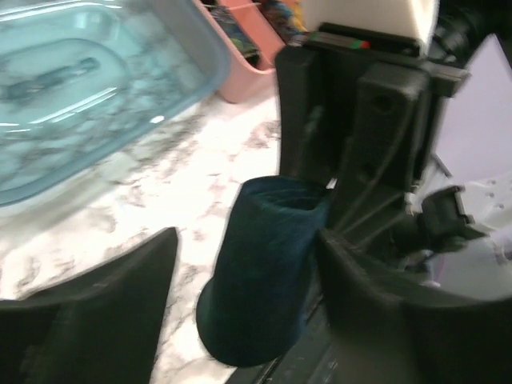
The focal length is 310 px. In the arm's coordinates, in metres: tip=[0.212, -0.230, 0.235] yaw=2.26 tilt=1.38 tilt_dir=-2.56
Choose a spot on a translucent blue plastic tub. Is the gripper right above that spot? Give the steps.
Translucent blue plastic tub: at (94, 72)
Going straight down, the gripper lands at: (244, 235)
Gap right in the image ~ -0.104 m
Gap up in the image ~ 0.256 m
Image right, in the arm's axes = (cos(yaw), sin(yaw)) = (cos(2.26), sin(2.26)) = (-0.636, 0.772)
Image up, in the arm's axes = (-sin(yaw), cos(yaw)) = (-0.772, -0.636)
Move = gap right * image right + gap up * image up = -0.104 * (-0.636, 0.772) + 0.256 * (-0.772, -0.636) = (-0.131, -0.243) m
Target = tip + move = (0.212, -0.230) + (-0.131, -0.243) = (0.081, -0.473) m
Length of the move = sqrt((-0.131)**2 + (-0.243)**2) = 0.276 m
Lined up (within 0.02 m)? 0.276 >= 0.02, so no
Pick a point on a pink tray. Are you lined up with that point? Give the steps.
Pink tray: at (248, 80)
Going straight down, the gripper lands at: (244, 235)
Gap right in the image ~ 0.077 m
Gap up in the image ~ 0.282 m
Image right, in the arm's axes = (cos(yaw), sin(yaw)) = (cos(2.26), sin(2.26)) = (-0.636, 0.772)
Image up, in the arm's axes = (-sin(yaw), cos(yaw)) = (-0.772, -0.636)
Move = gap right * image right + gap up * image up = 0.077 * (-0.636, 0.772) + 0.282 * (-0.772, -0.636) = (-0.267, -0.120) m
Target = tip + move = (0.212, -0.230) + (-0.267, -0.120) = (-0.055, -0.350) m
Length of the move = sqrt((-0.267)**2 + (-0.120)**2) = 0.293 m
Lined up (within 0.02 m)? 0.293 >= 0.02, so no
